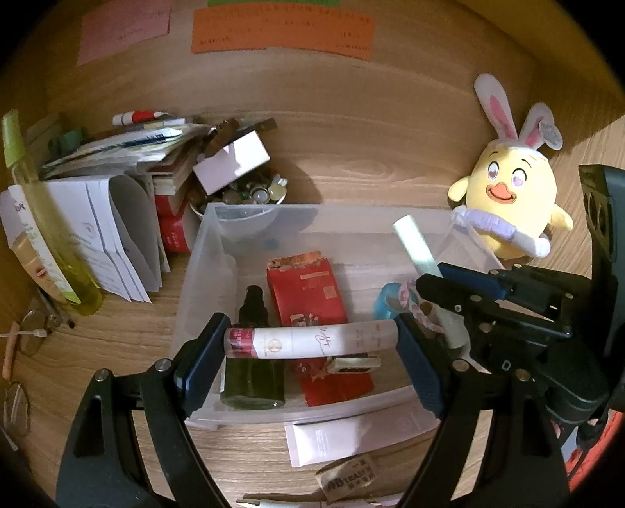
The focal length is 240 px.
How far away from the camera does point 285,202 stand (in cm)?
32.8

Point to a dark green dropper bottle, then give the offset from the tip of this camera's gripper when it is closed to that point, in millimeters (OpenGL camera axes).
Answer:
(254, 371), offset (-35, -37, 1)

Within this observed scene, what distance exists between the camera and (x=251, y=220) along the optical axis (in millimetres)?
202

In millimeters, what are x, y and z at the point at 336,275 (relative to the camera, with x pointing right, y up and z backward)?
(25, -24, -244)

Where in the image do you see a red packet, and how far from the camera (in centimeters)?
(308,293), 19.5 centimeters

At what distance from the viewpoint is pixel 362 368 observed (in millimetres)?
153

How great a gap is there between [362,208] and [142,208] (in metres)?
0.195

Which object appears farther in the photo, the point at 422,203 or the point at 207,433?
the point at 422,203

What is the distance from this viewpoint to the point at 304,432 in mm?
129

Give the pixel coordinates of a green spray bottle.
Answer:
(43, 219)

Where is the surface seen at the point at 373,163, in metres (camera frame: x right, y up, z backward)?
(0.087, 0.125, -0.313)

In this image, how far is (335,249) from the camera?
0.788 feet

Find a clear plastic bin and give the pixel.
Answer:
(203, 250)

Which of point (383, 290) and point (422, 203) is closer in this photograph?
point (383, 290)

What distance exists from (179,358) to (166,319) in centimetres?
14.2

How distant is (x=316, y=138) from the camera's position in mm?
278

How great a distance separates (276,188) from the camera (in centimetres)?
25.0

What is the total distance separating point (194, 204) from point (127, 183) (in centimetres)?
8.9

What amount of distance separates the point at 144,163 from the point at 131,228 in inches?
2.22

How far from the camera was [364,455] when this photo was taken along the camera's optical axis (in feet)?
0.392

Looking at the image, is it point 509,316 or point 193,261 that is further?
point 193,261
